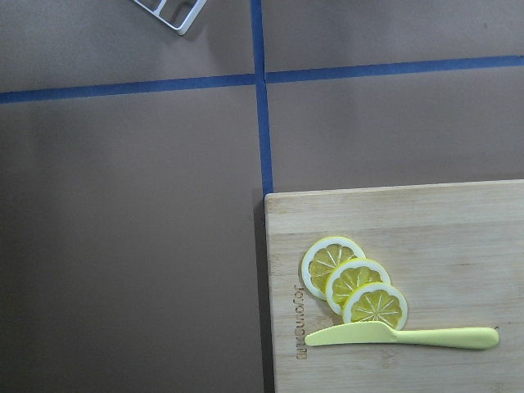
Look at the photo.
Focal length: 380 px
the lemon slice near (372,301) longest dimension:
2.1 in
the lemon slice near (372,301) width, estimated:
1.4 in
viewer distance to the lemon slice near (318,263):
13.5 in
